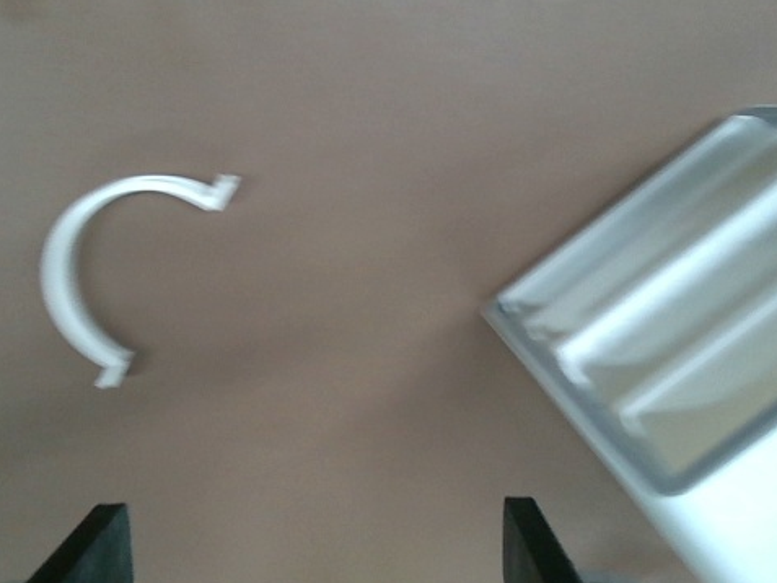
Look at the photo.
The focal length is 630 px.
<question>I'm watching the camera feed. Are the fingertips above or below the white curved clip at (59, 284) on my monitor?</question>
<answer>below</answer>
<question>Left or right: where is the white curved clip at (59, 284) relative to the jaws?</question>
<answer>left</answer>
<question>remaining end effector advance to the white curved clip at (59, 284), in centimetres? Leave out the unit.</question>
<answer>33.2</answer>
